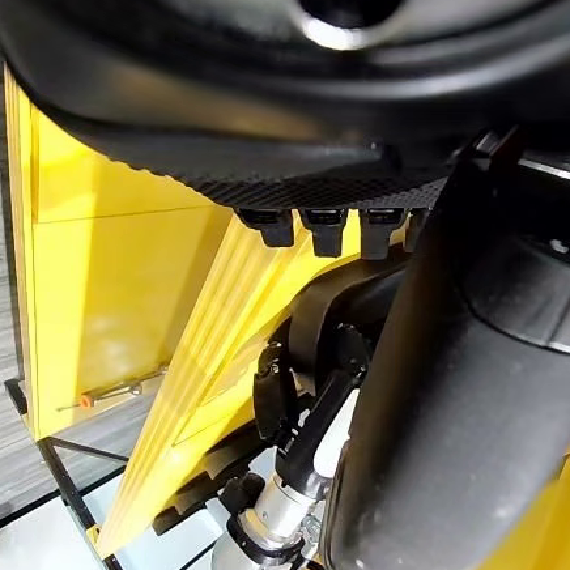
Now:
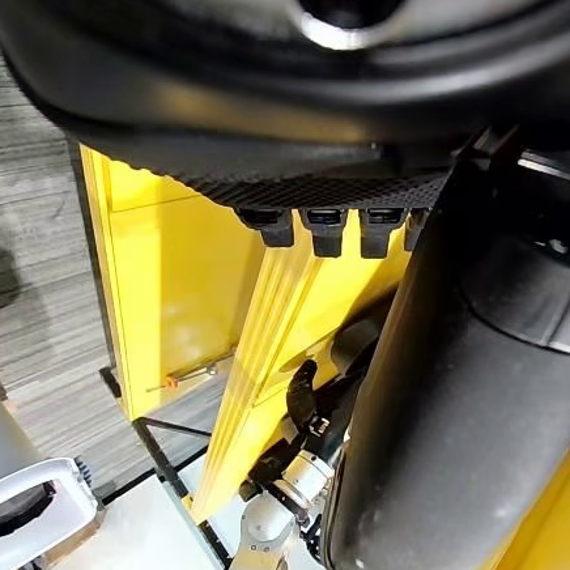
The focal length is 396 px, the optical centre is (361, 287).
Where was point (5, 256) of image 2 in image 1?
out of view
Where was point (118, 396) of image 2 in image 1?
[23, 412]
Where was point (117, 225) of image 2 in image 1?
[40, 236]
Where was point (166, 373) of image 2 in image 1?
[82, 391]
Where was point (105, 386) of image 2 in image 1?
[9, 399]
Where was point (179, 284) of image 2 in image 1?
[107, 299]
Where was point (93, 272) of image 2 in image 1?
[8, 278]
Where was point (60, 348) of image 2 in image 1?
out of view
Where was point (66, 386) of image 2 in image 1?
out of view
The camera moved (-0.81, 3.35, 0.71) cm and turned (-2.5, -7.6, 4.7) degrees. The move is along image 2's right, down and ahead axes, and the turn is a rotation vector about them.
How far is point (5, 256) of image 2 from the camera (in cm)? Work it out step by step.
Match in image 1: out of view, so can't triangulate
Depth by eye ≈ 79.2 cm
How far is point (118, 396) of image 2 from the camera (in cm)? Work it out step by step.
Match in image 1: (23, 412)
Lens distortion: small
With the camera's turn undone = (23, 412) rotated by (2.5, 7.6, -4.7) degrees = (118, 405)
Disparity in y = 405 - 396 = 9 px, too small to triangulate
Depth by eye ≈ 133.5 cm
